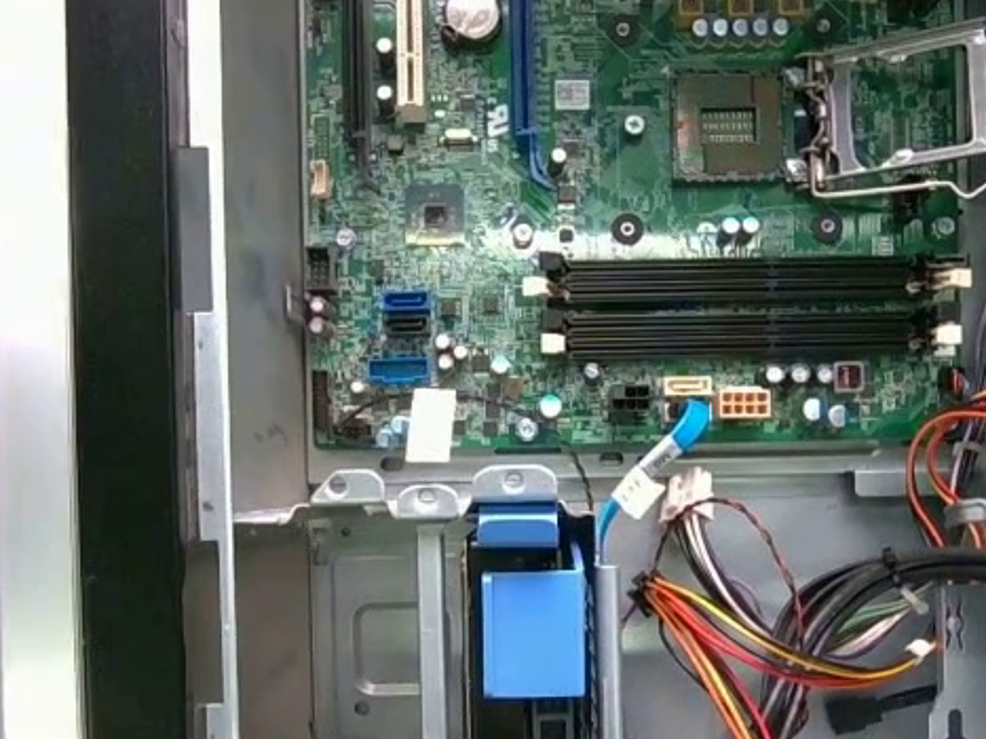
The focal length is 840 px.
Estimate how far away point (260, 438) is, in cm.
26.7
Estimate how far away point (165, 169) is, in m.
0.157
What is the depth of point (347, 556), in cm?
32.9
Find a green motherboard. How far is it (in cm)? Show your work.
Location: (661, 125)
Opposite edges: (307, 214), (957, 214)
Apparent size = 957 − 307 = 650 px
Actual size ≈ 24.5 cm
Distance = focal length × actual size / apparent size = 840 × 24.5 / 650 = 31.7 cm
